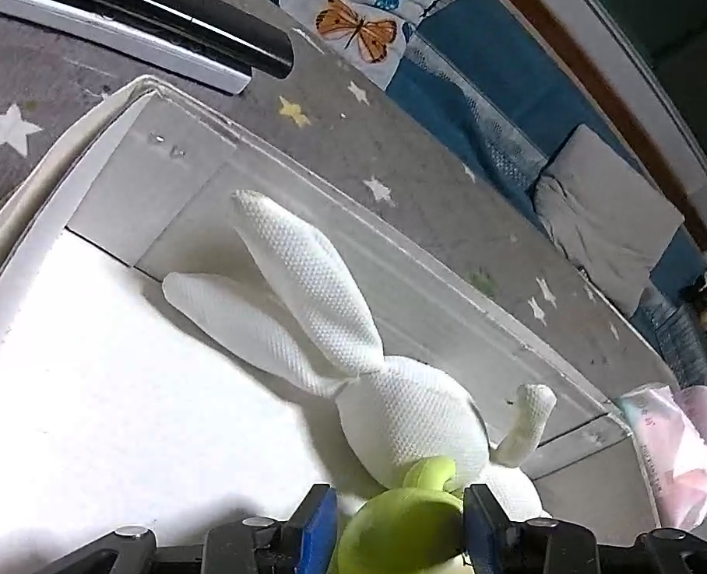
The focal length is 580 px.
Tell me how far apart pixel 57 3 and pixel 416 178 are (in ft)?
0.907

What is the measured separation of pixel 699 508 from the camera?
0.345 m

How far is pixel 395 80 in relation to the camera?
151.6cm

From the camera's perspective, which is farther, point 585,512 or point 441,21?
point 441,21

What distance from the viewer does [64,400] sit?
152 millimetres

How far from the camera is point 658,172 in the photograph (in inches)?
93.66

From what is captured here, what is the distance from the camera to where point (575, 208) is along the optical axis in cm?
182.9

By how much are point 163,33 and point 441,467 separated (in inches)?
9.46

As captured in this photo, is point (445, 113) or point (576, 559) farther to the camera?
point (445, 113)

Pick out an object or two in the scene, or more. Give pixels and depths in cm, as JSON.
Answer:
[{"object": "green toy", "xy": [399, 529], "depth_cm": 14.4}, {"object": "container", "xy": [9, 249], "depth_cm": 9.6}]

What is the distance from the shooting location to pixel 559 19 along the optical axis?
82.45 inches

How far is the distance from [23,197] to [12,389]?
69mm

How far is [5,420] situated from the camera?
0.136 meters

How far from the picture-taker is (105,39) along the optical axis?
0.810 ft

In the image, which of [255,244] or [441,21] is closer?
[255,244]

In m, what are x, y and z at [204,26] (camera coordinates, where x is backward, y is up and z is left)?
(-0.267, 0.134, 0.077)

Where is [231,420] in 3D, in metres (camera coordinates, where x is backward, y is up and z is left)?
(-0.190, -0.045, 0.042)

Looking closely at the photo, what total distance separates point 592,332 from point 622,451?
28.6cm
